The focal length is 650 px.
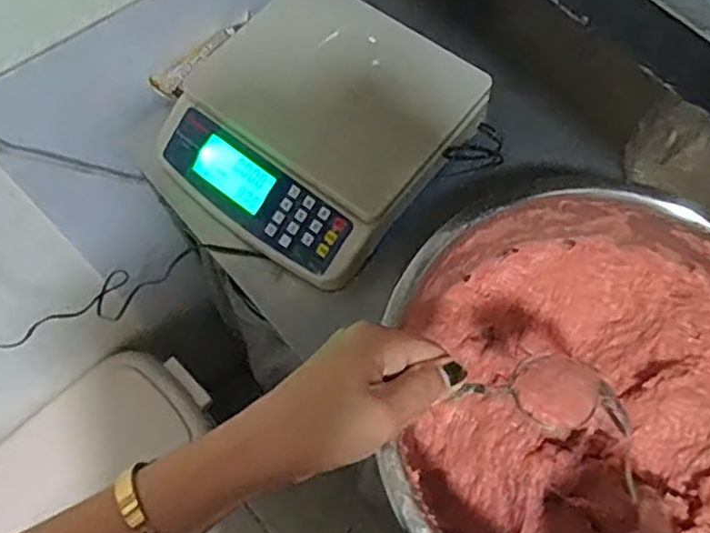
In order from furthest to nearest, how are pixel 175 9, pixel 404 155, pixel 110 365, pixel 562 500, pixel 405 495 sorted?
pixel 110 365 → pixel 175 9 → pixel 404 155 → pixel 562 500 → pixel 405 495

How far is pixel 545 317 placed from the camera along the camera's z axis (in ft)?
1.60

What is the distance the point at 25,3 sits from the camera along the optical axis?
1.655 ft

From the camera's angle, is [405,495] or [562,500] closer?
[405,495]

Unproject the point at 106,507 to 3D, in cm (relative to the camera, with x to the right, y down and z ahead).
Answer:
(-11.5, 11.1, 31.1)

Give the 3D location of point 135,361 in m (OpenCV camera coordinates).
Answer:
(-0.305, 0.131, 0.920)

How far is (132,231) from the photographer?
733mm

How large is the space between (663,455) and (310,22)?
0.44m

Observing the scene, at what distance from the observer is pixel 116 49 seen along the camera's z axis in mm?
573

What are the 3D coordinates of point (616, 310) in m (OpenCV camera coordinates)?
(0.199, 0.033, 0.490)

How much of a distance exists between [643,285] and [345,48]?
0.31 metres

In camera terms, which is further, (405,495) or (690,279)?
(690,279)

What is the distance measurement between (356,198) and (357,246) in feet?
0.12

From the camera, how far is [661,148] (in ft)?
1.69

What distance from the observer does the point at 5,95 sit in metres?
0.53

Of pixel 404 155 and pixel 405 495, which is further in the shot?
pixel 404 155

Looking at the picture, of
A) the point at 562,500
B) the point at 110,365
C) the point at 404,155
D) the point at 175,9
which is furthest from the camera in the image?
the point at 110,365

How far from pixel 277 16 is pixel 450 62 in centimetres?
16.0

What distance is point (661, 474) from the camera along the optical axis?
436 mm

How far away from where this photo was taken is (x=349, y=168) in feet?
1.72

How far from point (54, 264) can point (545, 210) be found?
0.50 m

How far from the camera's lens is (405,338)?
331 millimetres

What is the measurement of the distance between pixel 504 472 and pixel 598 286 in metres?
0.16
